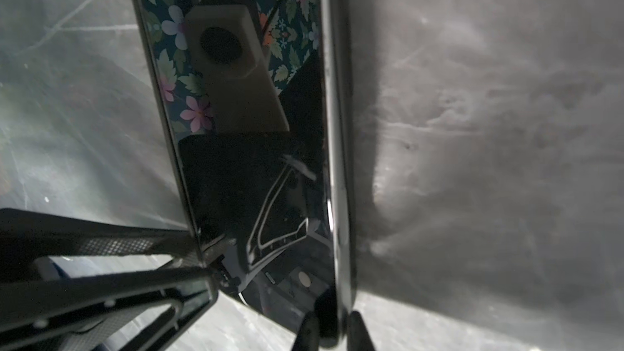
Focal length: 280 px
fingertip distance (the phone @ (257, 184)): 2.0in
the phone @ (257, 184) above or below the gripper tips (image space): above
